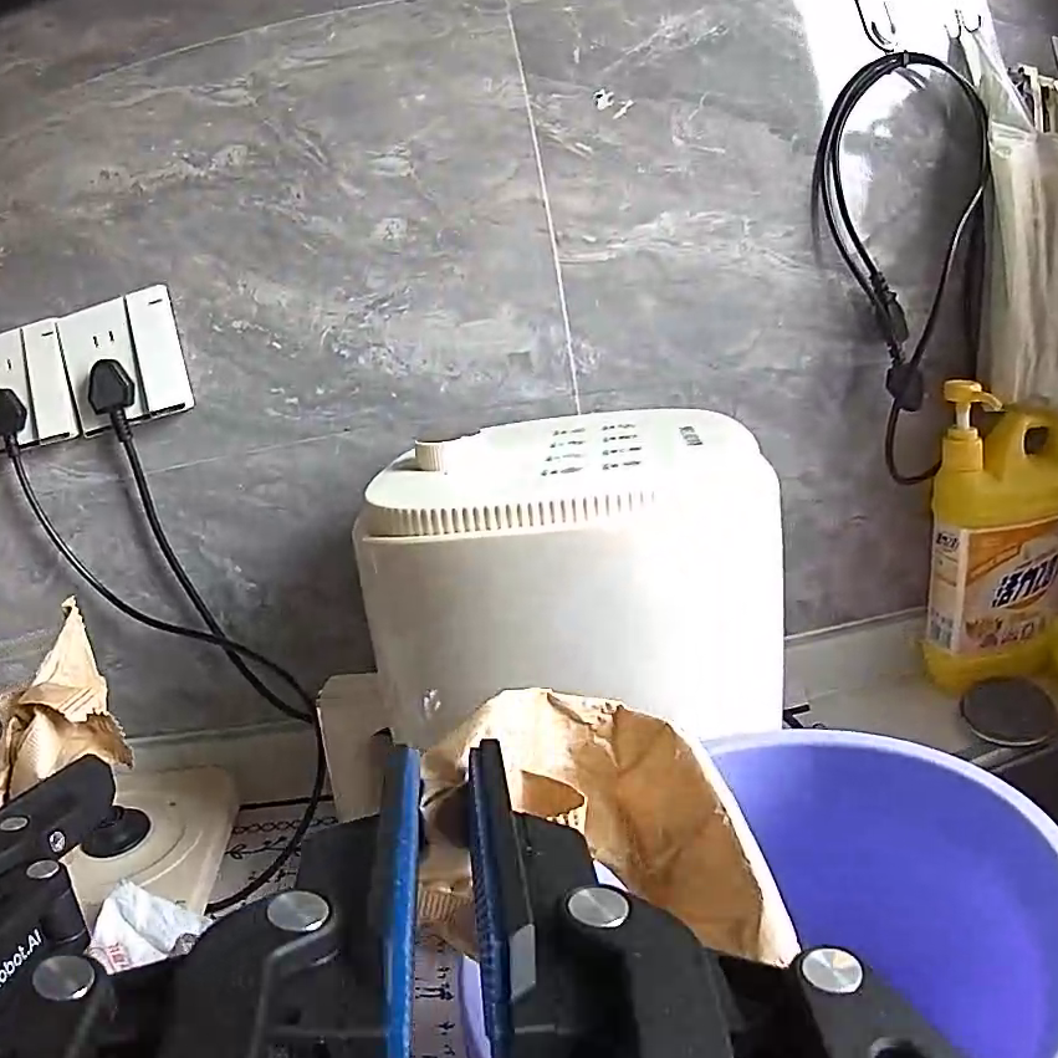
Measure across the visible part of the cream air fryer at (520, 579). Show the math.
Actual size ≈ 18.6 cm
Edge pixels: (361, 584), (781, 571)
Size in pixels = √((781 - 361)² + (584 - 571)²) = 420 px
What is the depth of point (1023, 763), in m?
0.414
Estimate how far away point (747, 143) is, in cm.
44.3
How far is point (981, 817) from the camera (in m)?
0.203
